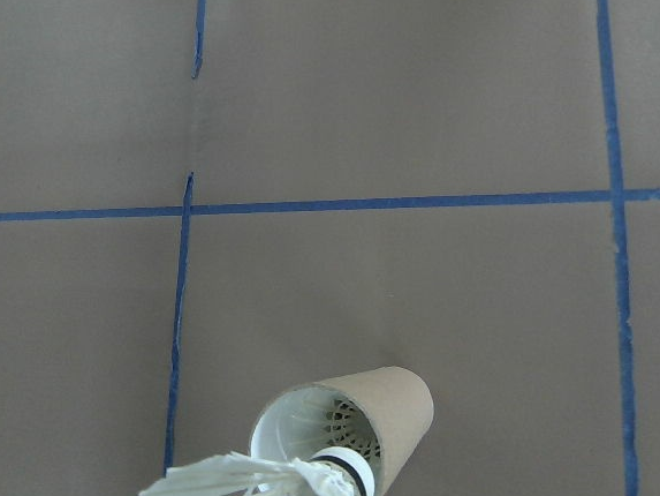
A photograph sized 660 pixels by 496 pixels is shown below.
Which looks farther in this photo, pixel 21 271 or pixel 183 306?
pixel 21 271

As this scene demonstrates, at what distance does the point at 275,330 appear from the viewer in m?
0.503

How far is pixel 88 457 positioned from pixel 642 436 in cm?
49.8

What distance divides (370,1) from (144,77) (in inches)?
10.03

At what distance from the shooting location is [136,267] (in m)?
0.557

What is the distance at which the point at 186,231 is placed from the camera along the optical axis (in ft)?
1.798

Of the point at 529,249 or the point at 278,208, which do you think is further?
the point at 278,208

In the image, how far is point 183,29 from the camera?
591mm

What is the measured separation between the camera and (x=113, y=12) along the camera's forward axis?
24.54 inches

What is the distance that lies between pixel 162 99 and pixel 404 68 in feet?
0.849

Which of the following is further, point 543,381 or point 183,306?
point 183,306

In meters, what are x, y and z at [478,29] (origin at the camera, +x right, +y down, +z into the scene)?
(0.134, -0.197, 0.499)

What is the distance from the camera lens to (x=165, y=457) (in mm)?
511

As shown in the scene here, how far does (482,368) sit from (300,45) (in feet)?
1.159

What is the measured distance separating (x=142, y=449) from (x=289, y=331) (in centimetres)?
18.9

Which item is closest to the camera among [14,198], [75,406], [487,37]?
[487,37]

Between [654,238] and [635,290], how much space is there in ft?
0.143

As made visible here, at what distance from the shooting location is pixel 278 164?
0.532 metres

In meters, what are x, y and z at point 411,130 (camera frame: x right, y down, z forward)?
(0.074, -0.107, 0.500)

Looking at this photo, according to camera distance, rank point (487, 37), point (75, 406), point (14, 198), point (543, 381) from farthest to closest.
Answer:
point (14, 198)
point (75, 406)
point (487, 37)
point (543, 381)

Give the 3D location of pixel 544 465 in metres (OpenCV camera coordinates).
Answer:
(0.167, 0.169, 0.421)

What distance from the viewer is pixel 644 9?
46.1cm

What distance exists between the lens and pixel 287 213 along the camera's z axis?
1.706ft
